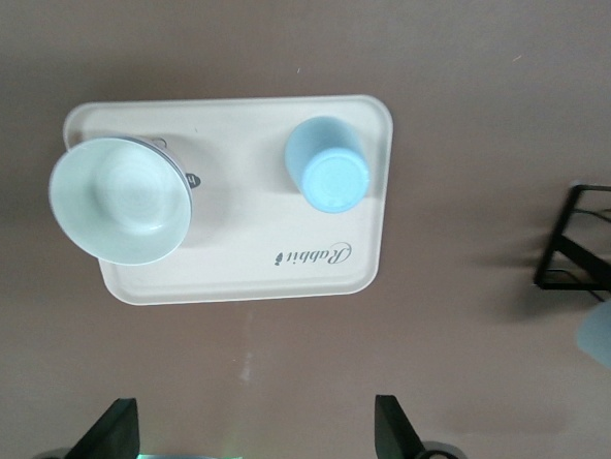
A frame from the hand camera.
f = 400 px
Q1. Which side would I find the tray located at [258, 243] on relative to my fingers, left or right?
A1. Left

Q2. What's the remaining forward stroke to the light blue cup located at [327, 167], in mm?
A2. 164 mm

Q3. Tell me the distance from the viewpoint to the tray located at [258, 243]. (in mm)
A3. 441 mm

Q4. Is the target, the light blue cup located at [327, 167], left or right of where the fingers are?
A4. Right

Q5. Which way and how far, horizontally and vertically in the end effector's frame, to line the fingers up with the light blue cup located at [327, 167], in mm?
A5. 45 mm right / 115 mm up

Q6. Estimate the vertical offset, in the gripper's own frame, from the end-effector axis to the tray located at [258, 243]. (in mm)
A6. 48 mm up

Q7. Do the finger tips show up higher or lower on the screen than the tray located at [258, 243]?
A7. Lower

